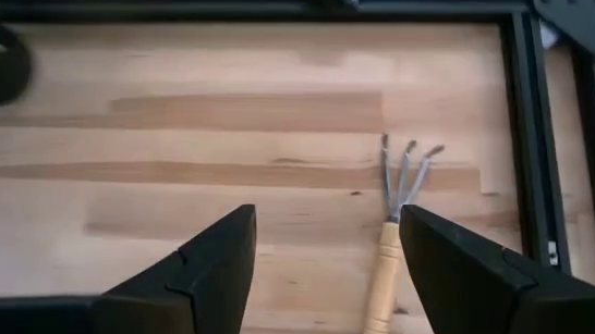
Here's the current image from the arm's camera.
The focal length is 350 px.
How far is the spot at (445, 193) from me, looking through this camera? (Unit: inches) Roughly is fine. about 11 inches
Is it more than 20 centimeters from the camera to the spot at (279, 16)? yes
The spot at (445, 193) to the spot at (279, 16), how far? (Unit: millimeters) about 205 millimeters
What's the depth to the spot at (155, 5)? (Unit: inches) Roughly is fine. about 12 inches
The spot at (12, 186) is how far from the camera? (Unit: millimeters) about 294 millimeters
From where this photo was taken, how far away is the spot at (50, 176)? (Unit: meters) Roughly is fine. about 0.29 meters
